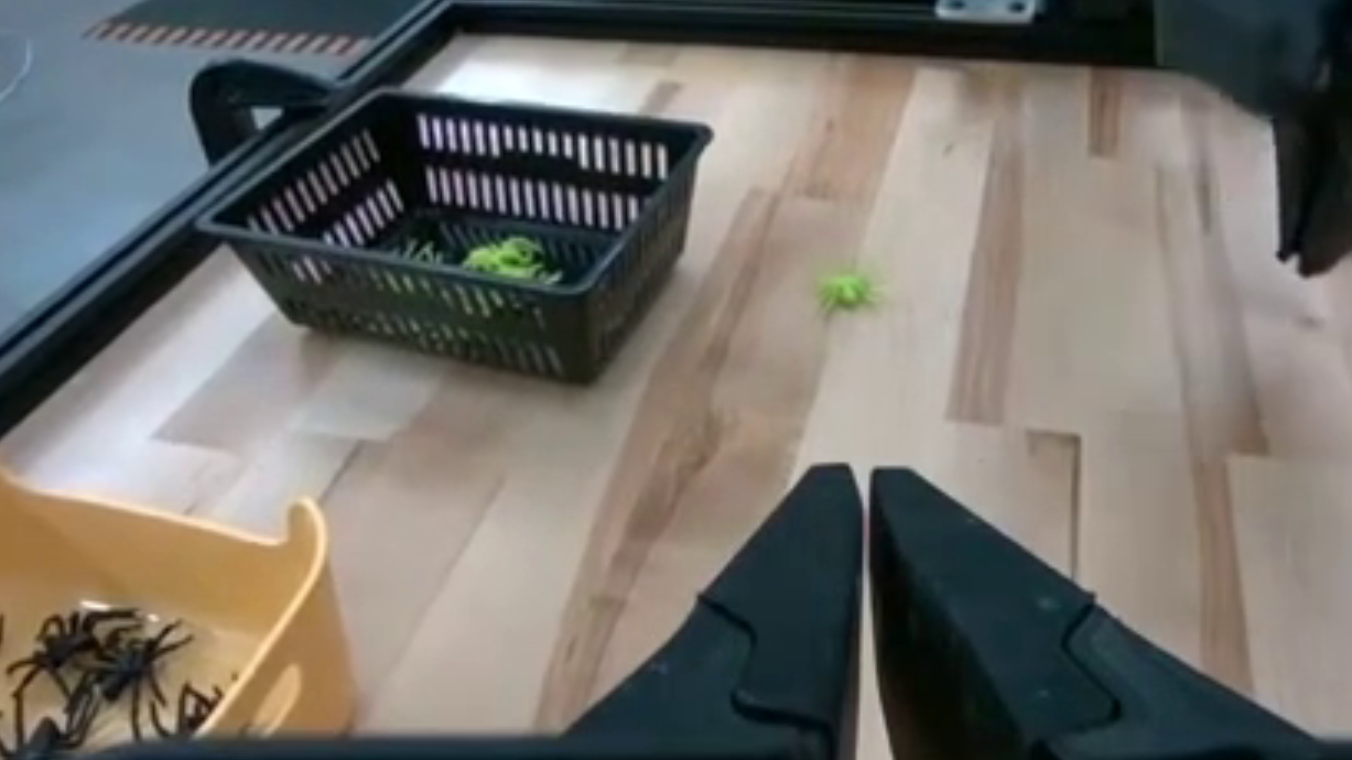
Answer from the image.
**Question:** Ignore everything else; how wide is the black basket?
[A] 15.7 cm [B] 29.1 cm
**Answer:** [A] 15.7 cm

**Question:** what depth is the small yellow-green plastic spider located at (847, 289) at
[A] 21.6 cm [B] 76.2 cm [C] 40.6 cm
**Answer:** [C] 40.6 cm

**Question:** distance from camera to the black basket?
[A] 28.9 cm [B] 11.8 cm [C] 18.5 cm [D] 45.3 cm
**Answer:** [D] 45.3 cm

